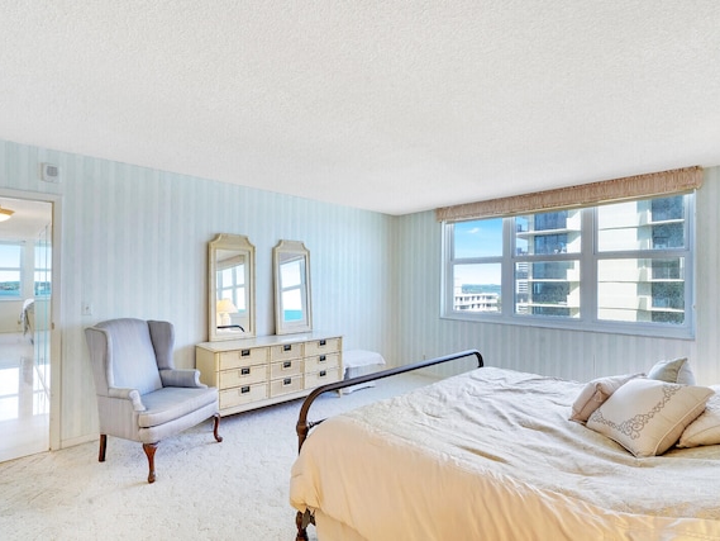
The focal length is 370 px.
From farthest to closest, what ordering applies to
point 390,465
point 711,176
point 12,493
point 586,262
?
point 586,262
point 711,176
point 12,493
point 390,465

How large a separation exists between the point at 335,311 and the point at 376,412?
10.1 ft

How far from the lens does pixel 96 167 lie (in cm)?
317

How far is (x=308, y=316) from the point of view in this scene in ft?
15.1

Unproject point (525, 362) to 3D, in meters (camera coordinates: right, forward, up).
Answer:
(1.94, 4.28, -1.08)

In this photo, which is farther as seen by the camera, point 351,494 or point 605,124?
point 605,124

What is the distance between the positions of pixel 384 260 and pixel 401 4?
4.34 m

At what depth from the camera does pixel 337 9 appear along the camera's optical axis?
1432 millimetres

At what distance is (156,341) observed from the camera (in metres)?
3.26

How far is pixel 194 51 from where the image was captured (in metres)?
1.71

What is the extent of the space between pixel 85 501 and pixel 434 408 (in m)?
2.20

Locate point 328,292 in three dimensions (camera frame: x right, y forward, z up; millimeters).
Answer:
(-420, 4896, -286)

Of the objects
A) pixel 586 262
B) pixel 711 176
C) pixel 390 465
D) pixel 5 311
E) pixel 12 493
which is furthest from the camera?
pixel 5 311

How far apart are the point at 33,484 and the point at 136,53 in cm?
276

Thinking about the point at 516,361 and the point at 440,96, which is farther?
the point at 516,361

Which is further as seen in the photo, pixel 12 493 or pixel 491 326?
pixel 491 326

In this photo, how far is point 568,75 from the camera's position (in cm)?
186

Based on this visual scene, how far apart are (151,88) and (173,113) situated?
0.31 meters

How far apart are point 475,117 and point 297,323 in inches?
122

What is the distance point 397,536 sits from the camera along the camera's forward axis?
140 centimetres

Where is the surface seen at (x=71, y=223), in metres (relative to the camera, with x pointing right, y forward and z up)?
(-2.38, 3.04, 0.39)

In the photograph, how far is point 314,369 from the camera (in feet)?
13.5

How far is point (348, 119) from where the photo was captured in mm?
2398
